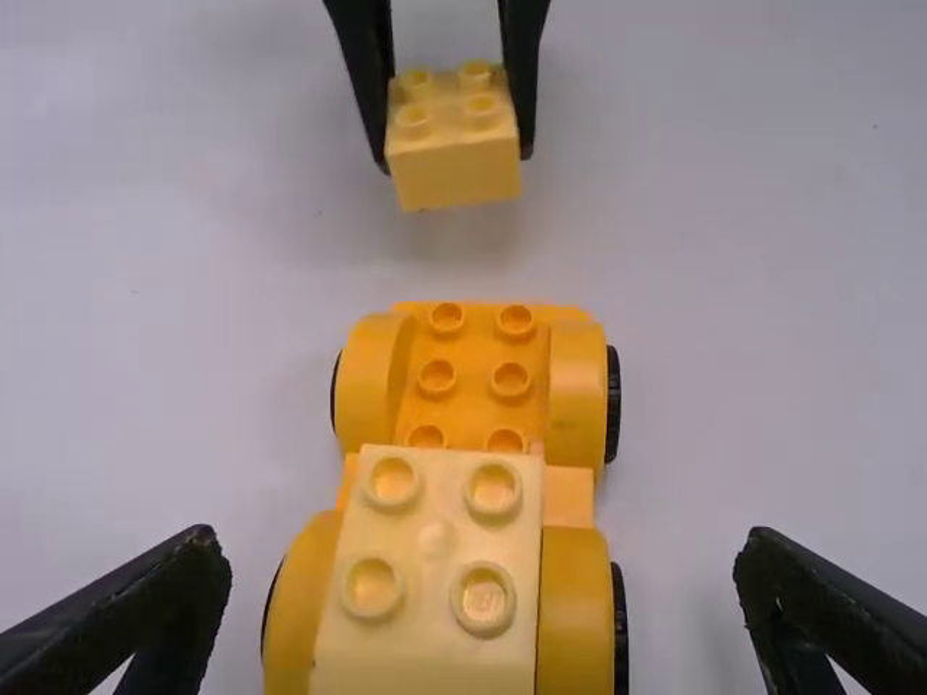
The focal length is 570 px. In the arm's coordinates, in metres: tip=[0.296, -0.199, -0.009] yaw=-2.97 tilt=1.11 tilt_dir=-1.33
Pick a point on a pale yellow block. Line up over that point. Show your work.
Pale yellow block: at (436, 566)
Spot straight below the gripper: (478, 558)
Offset right in the picture ≈ -0.005 m
Offset up in the picture ≈ -0.003 m
Picture right, in the arm's axes = (cos(yaw), sin(yaw)) = (cos(-2.97), sin(-2.97)) = (-0.985, -0.171)
Picture up, in the arm's axes = (-sin(yaw), cos(yaw)) = (0.171, -0.985)
Move = offset right * picture right + offset up * picture up = -0.005 * (-0.985, -0.171) + (-0.003) * (0.171, -0.985) = (0.004, 0.004) m
New position = tip + move = (0.296, -0.199) + (0.004, 0.004) = (0.300, -0.195) m
Length of the move = sqrt(0.004^2 + 0.004^2) = 0.006 m
Lined up before moving (within 0.02 m)? 0.006 < 0.02, so yes
